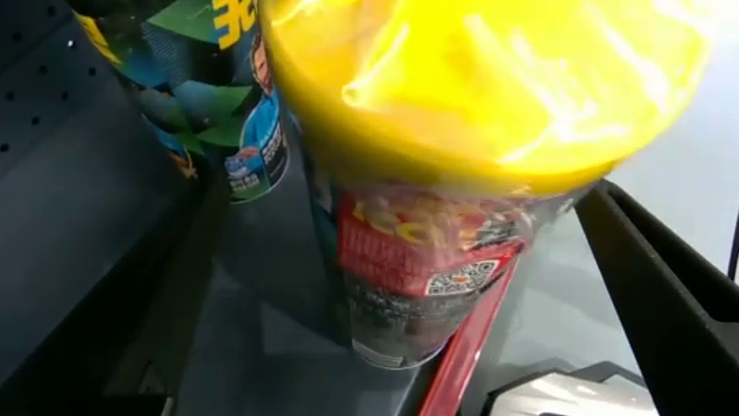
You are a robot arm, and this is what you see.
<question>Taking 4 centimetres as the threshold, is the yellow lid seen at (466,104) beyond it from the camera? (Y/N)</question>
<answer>Y</answer>
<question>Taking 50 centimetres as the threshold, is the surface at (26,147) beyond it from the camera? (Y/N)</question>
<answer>N</answer>
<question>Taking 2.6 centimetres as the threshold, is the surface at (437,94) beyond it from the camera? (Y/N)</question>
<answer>Y</answer>
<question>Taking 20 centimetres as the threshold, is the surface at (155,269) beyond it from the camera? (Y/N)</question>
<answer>N</answer>
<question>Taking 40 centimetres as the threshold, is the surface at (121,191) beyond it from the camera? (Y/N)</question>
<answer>N</answer>
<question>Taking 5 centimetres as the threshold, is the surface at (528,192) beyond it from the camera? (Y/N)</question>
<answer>Y</answer>
